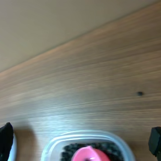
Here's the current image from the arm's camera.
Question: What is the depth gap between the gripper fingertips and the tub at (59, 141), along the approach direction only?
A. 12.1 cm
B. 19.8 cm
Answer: A.

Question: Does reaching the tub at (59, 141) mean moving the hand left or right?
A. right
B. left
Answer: B.

